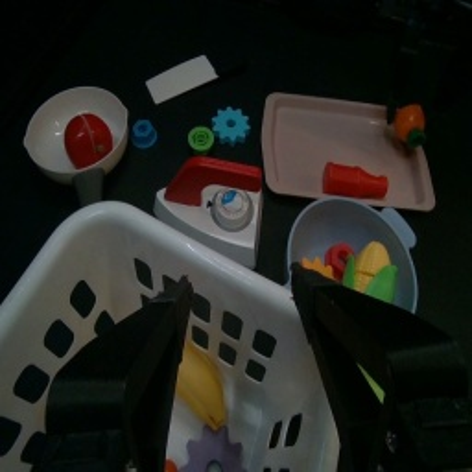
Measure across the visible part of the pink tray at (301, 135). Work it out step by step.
Real size ≈ 23.9 cm
Edge pixels: (262, 141), (427, 161)
Size in the image = sqrt((427 - 262)^2 + (161 - 141)^2) = 166 px
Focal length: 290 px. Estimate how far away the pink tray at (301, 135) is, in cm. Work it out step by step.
Distance from the camera = focal length * real size / size in the image = 290 * 23.9 / 166 = 41.8 cm
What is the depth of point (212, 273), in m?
0.193
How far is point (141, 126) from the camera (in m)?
0.414
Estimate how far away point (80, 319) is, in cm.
22.1
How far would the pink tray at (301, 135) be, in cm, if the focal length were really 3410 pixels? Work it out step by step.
Distance from the camera = focal length * real size / size in the image = 3410 * 23.9 / 166 = 491.0 cm
